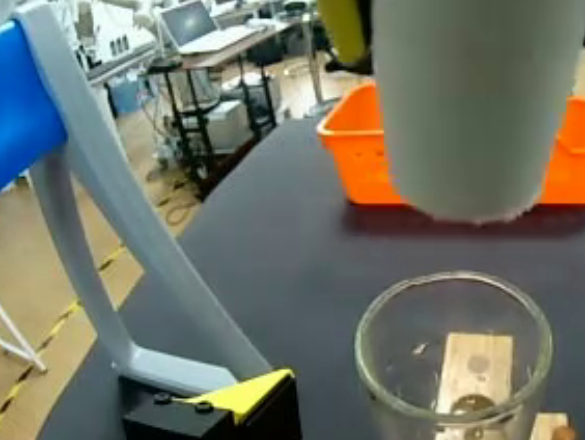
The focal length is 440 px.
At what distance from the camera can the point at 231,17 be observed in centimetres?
503.6

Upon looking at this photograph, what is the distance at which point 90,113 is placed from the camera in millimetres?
196

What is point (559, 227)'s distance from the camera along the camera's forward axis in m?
0.343

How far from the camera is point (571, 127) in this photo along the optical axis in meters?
0.428

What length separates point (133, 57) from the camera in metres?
2.937

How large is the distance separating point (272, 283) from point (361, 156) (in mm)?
145

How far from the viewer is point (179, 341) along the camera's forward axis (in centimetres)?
36.2

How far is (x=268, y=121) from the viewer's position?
2.757 meters

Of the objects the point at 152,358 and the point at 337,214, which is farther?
the point at 337,214

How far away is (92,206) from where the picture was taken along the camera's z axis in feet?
9.183

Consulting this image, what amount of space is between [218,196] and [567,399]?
45.3 cm

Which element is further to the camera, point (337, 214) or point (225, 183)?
point (225, 183)

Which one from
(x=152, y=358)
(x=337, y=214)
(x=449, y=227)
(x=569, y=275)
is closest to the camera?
(x=569, y=275)

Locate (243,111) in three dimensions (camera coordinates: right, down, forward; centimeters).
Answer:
(-32.5, -64.9, 265.4)

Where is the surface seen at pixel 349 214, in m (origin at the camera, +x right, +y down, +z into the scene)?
(0.058, -0.005, 0.449)

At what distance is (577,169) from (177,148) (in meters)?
2.688

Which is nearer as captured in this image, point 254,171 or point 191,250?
point 191,250

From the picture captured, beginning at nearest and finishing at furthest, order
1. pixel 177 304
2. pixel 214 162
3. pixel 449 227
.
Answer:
pixel 177 304 → pixel 449 227 → pixel 214 162

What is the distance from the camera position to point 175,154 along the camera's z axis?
280.4 cm

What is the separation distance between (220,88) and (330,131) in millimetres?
2879

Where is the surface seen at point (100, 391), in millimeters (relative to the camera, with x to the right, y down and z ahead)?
(-178, 139, 337)

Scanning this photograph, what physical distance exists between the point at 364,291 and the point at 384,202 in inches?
4.98

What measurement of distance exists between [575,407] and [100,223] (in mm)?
2701
